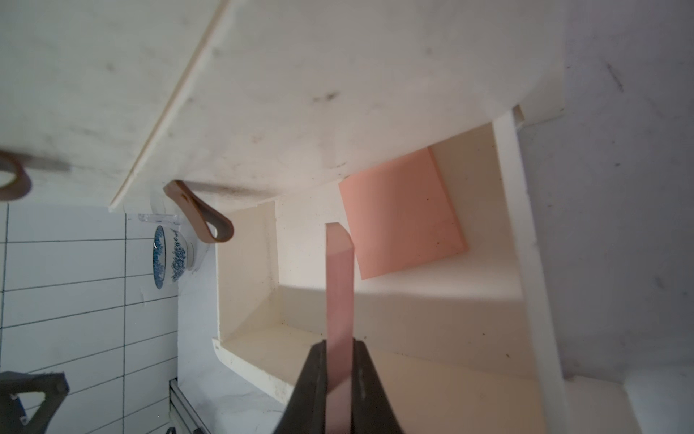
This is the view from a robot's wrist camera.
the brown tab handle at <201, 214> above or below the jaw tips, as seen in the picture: above
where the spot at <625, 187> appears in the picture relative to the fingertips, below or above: above
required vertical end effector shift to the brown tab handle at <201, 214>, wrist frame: up by 4 cm
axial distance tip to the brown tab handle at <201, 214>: 4 cm
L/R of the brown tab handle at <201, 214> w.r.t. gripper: left
